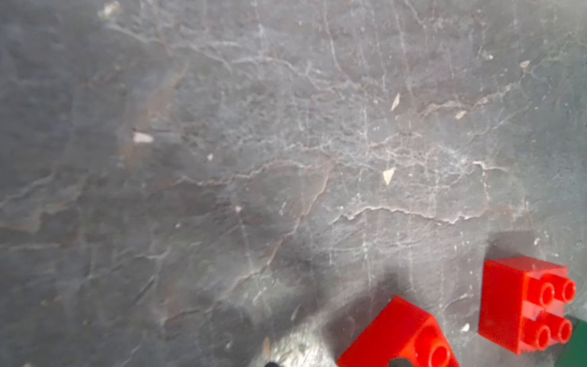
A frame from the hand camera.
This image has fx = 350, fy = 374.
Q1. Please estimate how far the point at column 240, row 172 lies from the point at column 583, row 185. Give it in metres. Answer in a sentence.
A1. The vector from the point at column 240, row 172 to the point at column 583, row 185 has a length of 0.189m.

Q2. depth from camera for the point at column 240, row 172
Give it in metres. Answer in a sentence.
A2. From where the picture was taken, the point at column 240, row 172 is about 0.100m away.

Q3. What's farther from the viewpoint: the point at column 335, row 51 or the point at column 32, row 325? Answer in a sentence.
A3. For the point at column 335, row 51 versus the point at column 32, row 325, the deeper object is the point at column 335, row 51.

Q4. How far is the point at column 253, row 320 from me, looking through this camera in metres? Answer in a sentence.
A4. The point at column 253, row 320 is at a depth of 0.104m.

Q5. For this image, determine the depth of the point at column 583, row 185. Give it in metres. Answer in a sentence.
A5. The point at column 583, row 185 lies at roughly 0.173m from the camera.

